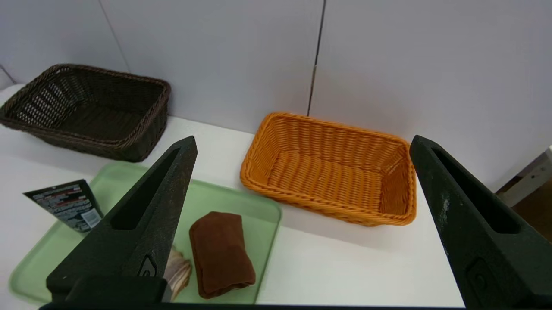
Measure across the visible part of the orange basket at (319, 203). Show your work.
True span: about 29.9 cm
Edges: (247, 151), (416, 188)
Span in the image = sqrt((416 - 247)^2 + (188 - 151)^2) = 173 px
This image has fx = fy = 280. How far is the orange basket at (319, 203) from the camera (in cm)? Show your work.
Depth = focal length * true span / span in the image = 280 * 29.9 / 173 = 48.4 cm
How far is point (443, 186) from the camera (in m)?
0.092
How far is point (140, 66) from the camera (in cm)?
59.5
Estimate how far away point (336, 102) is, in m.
0.532
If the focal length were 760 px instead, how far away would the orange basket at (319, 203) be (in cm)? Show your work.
Depth = focal length * true span / span in the image = 760 * 29.9 / 173 = 131.4 cm
